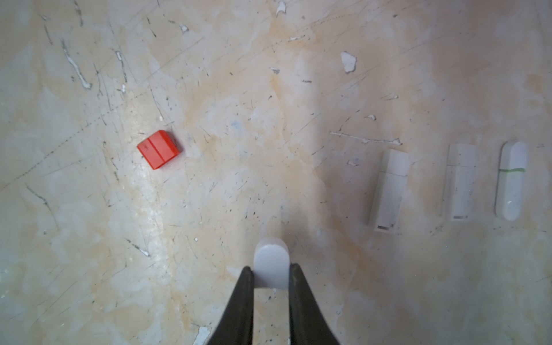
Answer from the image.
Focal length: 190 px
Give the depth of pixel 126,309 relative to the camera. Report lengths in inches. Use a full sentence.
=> Measured from the camera, pixel 126,309 is 4.9 in away.
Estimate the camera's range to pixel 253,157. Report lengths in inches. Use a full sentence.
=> Pixel 253,157 has a depth from the camera of 5.1 in.
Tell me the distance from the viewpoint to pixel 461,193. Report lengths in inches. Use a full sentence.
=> The depth of pixel 461,193 is 5.9 in.
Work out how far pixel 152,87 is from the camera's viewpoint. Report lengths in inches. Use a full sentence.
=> The distance between the lens and pixel 152,87 is 4.6 in.
